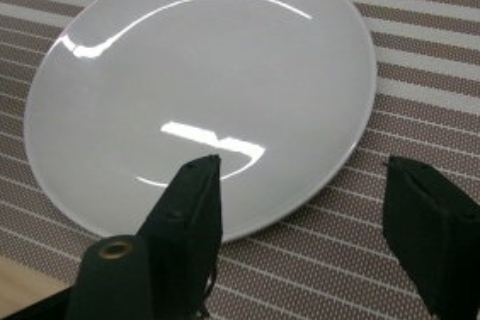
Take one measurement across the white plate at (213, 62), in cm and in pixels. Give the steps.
True size ~ 19.7 cm
Edge pixels: (30, 89), (371, 103)
Apparent size = sqrt((371 - 30)**2 + (103 - 89)**2) = 341 px
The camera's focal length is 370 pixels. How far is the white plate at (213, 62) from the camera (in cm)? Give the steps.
Depth = focal length * true size / apparent size = 370 * 19.7 / 341 = 21.4 cm
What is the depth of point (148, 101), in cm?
22.3
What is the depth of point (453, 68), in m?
0.211
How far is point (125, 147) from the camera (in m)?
0.210
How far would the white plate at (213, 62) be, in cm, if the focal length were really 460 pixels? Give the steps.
Depth = focal length * true size / apparent size = 460 * 19.7 / 341 = 26.6 cm
